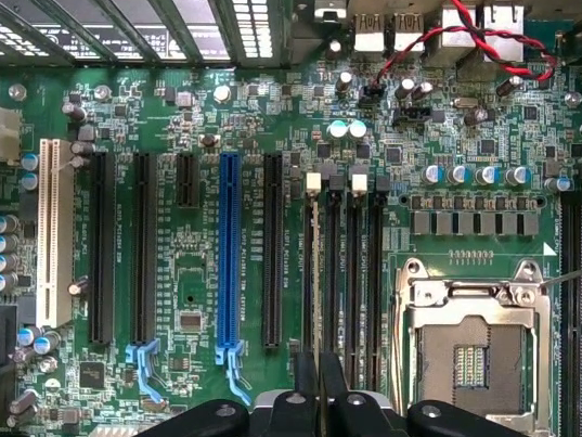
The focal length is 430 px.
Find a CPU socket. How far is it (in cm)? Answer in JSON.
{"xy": [470, 347], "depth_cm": 20.3}
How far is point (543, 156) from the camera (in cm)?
20.7
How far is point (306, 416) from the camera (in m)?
0.099
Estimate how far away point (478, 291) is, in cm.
20.4
